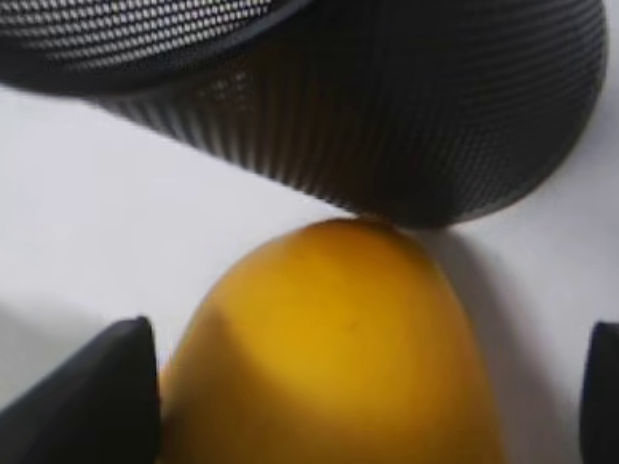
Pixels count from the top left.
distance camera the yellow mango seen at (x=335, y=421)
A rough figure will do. about 4 inches
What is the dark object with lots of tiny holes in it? It looks like a black mesh cup, such as a pen holder.
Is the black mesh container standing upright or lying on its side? It appears to be lying on its side.
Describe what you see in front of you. A rounded yellow-orange object that looks like a mango sits between your dark gripper fingers on a pale surface, with a black mesh container just beyond it.
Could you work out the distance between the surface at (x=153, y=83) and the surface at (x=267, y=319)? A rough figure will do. about 2 inches
